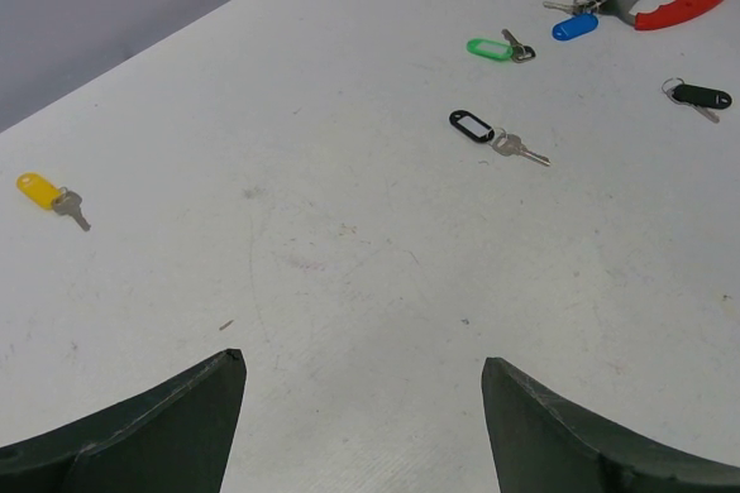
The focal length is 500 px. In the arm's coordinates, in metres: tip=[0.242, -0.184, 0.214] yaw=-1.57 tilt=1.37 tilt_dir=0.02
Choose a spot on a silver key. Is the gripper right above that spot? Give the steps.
Silver key: at (66, 205)
Going straight down, the gripper lands at: (396, 478)
Gap right in the picture ≈ -0.306 m
Gap up in the picture ≈ 0.242 m
Picture right, in the arm's axes = (cos(yaw), sin(yaw)) = (cos(-1.57), sin(-1.57)) = (0.001, -1.000)
Picture up, in the arm's axes = (-sin(yaw), cos(yaw)) = (1.000, 0.001)
Move = gap right × picture right + gap up × picture up = -0.306 × (0.001, -1.000) + 0.242 × (1.000, 0.001) = (0.242, 0.306) m
Target = tip + move = (0.242, -0.184) + (0.242, 0.306) = (0.484, 0.122) m
Distance to move = √(0.242² + 0.306²) = 0.390 m
Lined up (within 0.02 m)? 0.390 ≥ 0.02, so no
